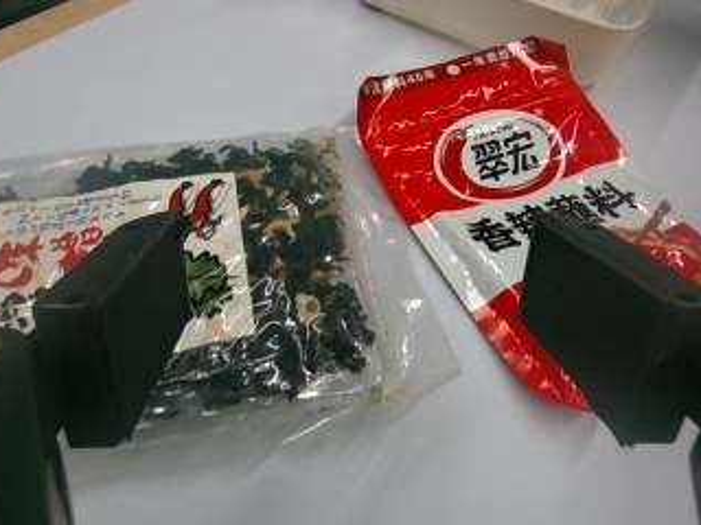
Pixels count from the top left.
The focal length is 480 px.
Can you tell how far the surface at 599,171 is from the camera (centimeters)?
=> 29.7 cm
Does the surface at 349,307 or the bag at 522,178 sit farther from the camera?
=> the bag at 522,178
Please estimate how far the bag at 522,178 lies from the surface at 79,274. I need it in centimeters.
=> 26.6 cm
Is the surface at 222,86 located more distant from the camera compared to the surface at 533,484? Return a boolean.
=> true
